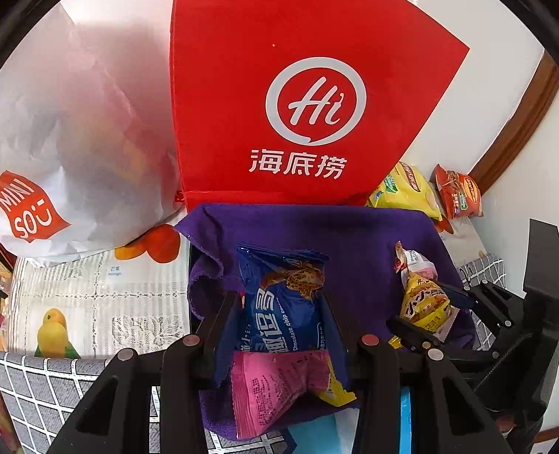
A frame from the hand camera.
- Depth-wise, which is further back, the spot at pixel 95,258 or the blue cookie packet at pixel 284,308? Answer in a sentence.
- Given the spot at pixel 95,258 and the blue cookie packet at pixel 284,308, the farther one from the lens is the spot at pixel 95,258.
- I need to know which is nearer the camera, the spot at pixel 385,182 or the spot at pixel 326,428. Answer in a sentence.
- Comparing how far the spot at pixel 385,182 and the spot at pixel 326,428 are from the camera, the nearer is the spot at pixel 326,428.
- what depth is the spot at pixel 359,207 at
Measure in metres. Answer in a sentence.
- The spot at pixel 359,207 appears at a camera distance of 0.272 metres.
